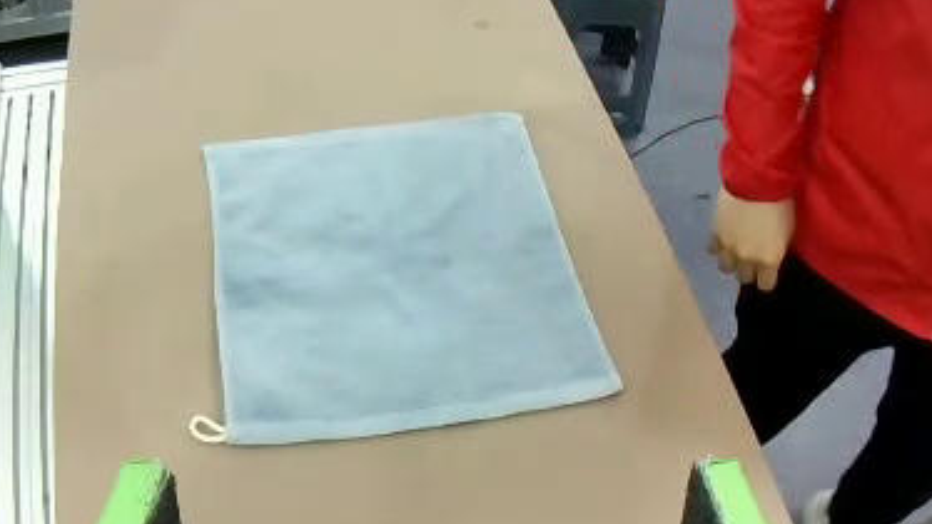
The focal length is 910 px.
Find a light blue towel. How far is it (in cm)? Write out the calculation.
Pixel: (399, 275)
Edge pixels: (215, 299), (569, 259)
Apparent size = √((569 − 215)² + (299 − 259)²) = 356 px
Actual size ≈ 33.4 cm
Distance = focal length × actual size / apparent size = 910 × 33.4 / 356 = 85.4 cm
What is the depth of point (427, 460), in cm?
72.3
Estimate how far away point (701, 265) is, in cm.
200.9
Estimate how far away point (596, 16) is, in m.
1.969
